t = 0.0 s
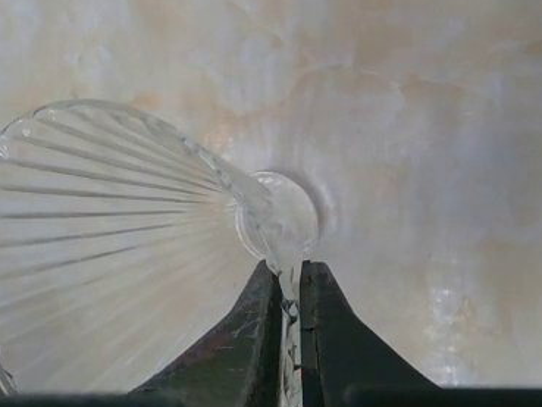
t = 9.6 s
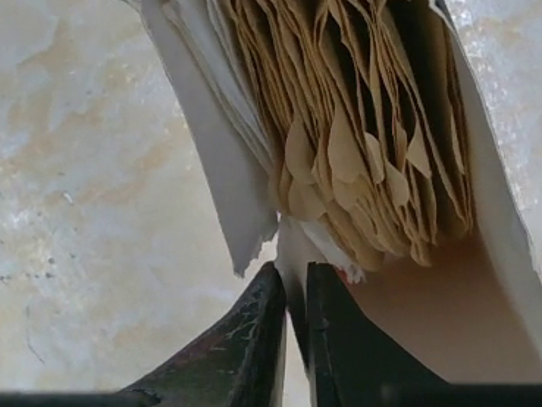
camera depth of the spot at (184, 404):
7.2 centimeters
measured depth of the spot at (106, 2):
24.5 centimeters
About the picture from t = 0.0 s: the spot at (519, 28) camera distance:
16.5 centimeters
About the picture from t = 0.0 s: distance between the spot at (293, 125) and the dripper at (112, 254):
6.8 centimeters
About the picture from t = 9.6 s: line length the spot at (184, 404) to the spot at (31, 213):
22.8 centimeters
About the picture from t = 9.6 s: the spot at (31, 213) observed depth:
28.0 centimeters
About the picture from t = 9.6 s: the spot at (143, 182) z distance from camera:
27.1 centimeters
